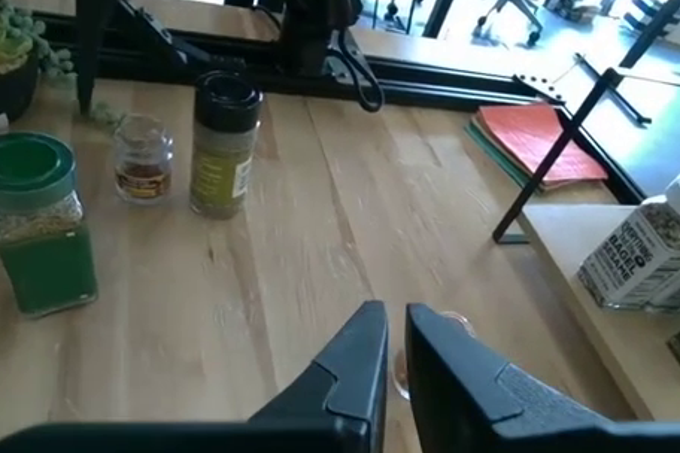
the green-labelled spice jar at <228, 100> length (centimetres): 10.9
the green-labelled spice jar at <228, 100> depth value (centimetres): 31.9
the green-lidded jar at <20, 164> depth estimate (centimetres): 23.4
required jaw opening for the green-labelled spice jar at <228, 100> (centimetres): 4.1
